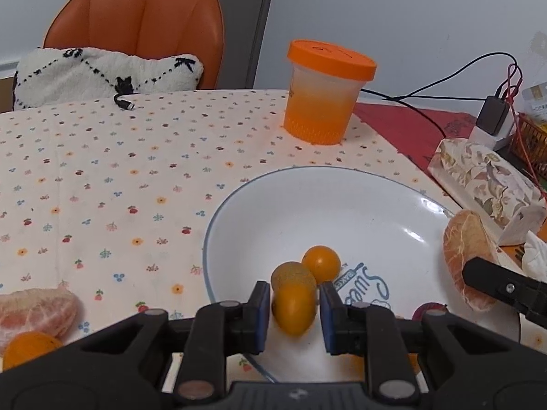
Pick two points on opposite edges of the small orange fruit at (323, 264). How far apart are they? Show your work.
Physical span: about 2.3 cm
Opposite edges: (311, 248), (334, 278)
Apparent span = sqrt((334 - 311)^2 + (278 - 248)^2) = 38 px
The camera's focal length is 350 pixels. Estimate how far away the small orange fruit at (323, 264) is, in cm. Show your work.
Depth = focal length * physical span / apparent span = 350 * 2.3 / 38 = 21.2 cm
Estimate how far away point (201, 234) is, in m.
0.236
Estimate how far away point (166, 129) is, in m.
0.344
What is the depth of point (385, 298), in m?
0.218
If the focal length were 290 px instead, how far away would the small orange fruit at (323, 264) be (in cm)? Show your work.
Depth = focal length * physical span / apparent span = 290 * 2.3 / 38 = 17.6 cm
